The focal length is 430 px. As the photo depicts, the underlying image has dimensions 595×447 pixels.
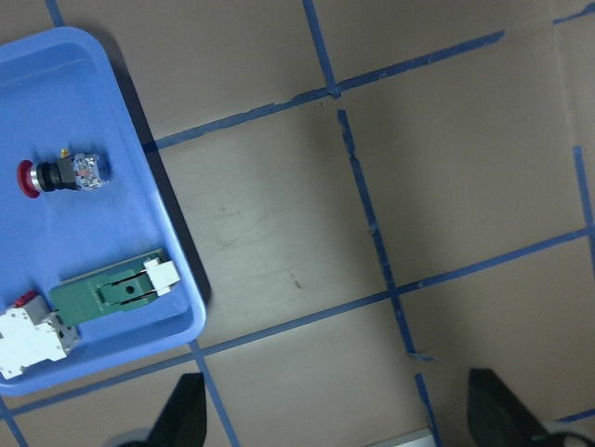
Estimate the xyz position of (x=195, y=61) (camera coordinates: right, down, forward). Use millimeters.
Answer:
(-105, -160, 427)

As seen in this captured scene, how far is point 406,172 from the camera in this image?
46.9 centimetres

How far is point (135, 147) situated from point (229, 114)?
9.8 cm

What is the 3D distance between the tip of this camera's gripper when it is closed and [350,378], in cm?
38.5

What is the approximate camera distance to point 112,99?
405 millimetres

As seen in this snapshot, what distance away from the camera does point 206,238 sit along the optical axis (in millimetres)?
468

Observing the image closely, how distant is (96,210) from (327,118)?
262mm

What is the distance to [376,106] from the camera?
451 mm

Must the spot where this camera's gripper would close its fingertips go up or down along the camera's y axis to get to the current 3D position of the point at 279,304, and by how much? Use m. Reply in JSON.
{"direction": "down", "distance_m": 0.035}

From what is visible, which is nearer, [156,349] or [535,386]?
[156,349]

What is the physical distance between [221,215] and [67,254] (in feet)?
0.558

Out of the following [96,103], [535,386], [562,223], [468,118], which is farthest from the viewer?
[535,386]

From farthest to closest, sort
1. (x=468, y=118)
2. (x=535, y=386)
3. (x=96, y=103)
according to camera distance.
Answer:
(x=535, y=386)
(x=468, y=118)
(x=96, y=103)

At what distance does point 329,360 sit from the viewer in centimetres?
51.2

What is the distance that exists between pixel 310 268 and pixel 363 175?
120mm

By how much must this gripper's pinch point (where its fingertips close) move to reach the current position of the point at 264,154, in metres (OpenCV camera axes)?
(-0.051, -0.131, 0.292)

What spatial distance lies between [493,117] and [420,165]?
92 millimetres

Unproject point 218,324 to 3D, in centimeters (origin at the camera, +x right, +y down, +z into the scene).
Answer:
(-9.5, 11.6, 49.0)

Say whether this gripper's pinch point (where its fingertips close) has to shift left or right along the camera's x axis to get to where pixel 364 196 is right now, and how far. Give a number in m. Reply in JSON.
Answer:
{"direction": "right", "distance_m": 0.057}

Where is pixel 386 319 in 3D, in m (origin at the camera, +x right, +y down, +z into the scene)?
(0.099, 0.114, 0.505)

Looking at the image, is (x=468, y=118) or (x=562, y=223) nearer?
(x=468, y=118)

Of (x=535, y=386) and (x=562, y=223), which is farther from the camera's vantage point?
(x=535, y=386)

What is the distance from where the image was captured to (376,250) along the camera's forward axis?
486 millimetres

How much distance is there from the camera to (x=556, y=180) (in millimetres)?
484

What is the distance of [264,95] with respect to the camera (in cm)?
43.9

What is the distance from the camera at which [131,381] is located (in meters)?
0.498

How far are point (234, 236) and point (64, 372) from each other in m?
0.229
